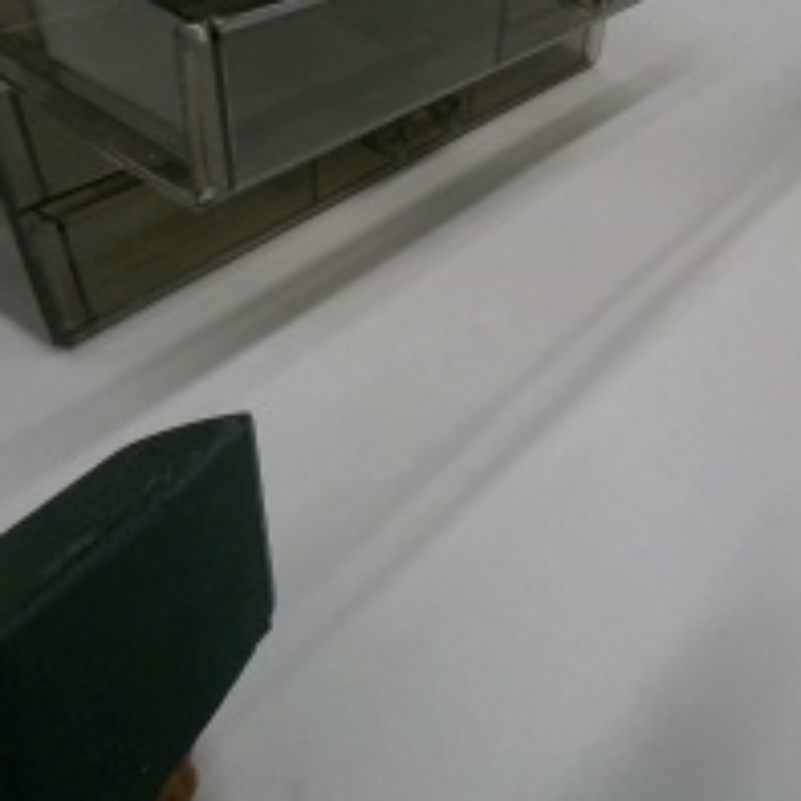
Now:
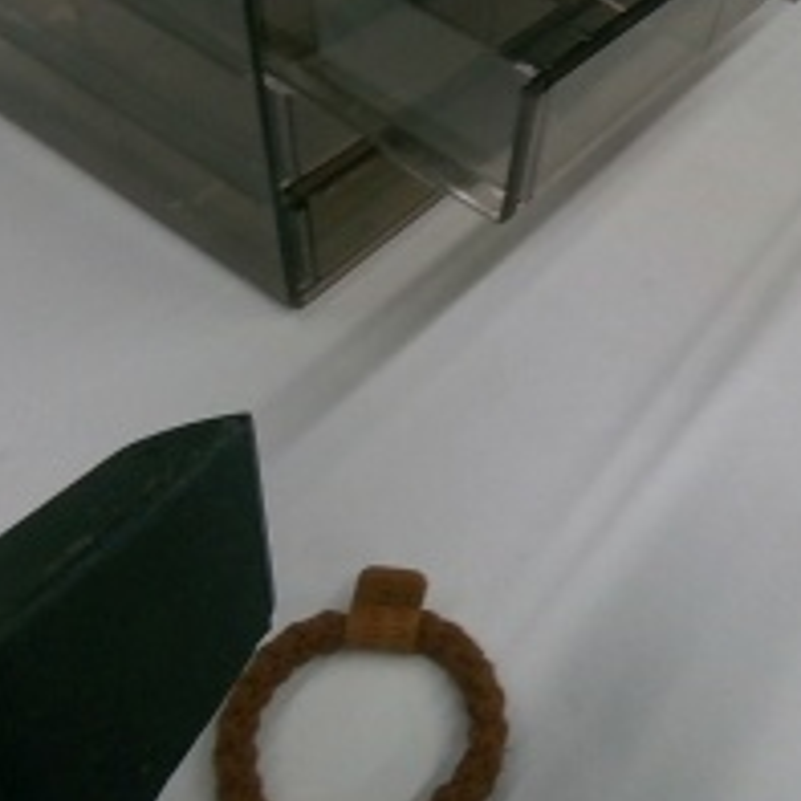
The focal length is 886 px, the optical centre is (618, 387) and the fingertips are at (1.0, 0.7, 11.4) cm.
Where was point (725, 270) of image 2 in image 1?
[568, 319]
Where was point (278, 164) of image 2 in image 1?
[5, 172]
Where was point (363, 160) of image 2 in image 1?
[137, 186]
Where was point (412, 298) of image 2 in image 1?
[204, 341]
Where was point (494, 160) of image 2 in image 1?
[179, 129]
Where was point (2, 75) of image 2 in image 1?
out of view
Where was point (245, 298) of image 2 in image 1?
[10, 338]
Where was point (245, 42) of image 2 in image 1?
out of view
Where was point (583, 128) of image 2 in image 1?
[333, 121]
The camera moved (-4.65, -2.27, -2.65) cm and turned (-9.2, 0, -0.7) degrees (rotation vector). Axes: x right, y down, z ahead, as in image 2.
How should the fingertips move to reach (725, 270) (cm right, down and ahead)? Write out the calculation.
Same point in image 1: (568, 319)
Lens distortion: small
Corrected for the turn = (568, 319) rotated by (9.2, 0, 0.7) degrees = (568, 172)
Shift in x = 568 − 725 = -157 px
Pixels from centre = 568 − 618 = -50 px
Depth = (focal length × move right − pixels from centre × move ahead) ÷ shift = (886 × (-4.65) − (-50) × (-2.65)) ÷ (-157) = (-4119.9 − 132.5) ÷ (-157) = -4252.4 ÷ (-157) = 27.1 cm
Right of the camera = (x − centre x) × depth ÷ focal length = (725 − 618) × 27.1 ÷ 886 = 3.3 cm
Down from the camera = (y − centre y) × depth ÷ focal length = (270 − 387) × 27.1 ÷ 886 = -3.6 cm
From the fingertips = (right, down, depth) − fingertips = (3.3, -3.6, 27.1) − (1.0, 0.7, 11.4) = (2.3, -4.3, 15.7) cm
Would the fingertips close on that exact spot? no
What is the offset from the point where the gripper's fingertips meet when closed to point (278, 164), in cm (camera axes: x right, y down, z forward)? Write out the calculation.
Same point in image 1: (5, 172)
Lens distortion: small
Corrected for the turn = (5, 172) rotated by (9.2, 0, 0.7) degrees = (-25, 6)
Shift in x = -25 − 278 = -303 px
Pixels from centre = -25 − 618 = -643 px
Depth = (focal length × move right − pixels from centre × move ahead) ÷ shift = (886 × (-4.65) − (-643) × (-2.65)) ÷ (-303) = (-4119.9 − 1703.95) ÷ (-303) = -5823.85 ÷ (-303) = 19.2 cm
Right of the camera = (x − centre x) × depth ÷ focal length = (278 − 618) × 19.2 ÷ 886 = -7.4 cm
Down from the camera = (y − centre y) × depth ÷ focal length = (164 − 387) × 19.2 ÷ 886 = -4.8 cm
From the fingertips = (right, down, depth) − fingertips = (-7.4, -4.8, 19.2) − (1.0, 0.7, 11.4) = (-8.4, -5.5, 7.8) cm
Would the fingertips close on that exact spot? no
